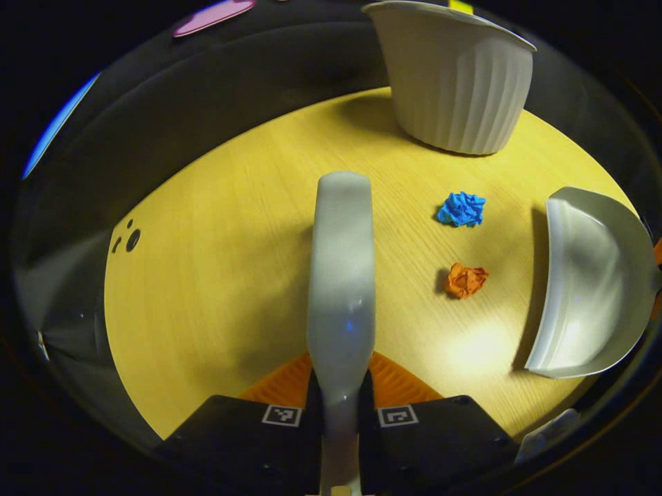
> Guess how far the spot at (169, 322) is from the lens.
It's roughly 18.3 cm from the lens.
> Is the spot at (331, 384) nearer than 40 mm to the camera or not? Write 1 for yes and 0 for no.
0
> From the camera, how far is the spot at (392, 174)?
The spot at (392, 174) sits about 20.6 cm away.
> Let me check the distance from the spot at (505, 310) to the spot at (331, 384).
That's roughly 15.5 cm.
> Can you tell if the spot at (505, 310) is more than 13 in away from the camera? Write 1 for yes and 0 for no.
0
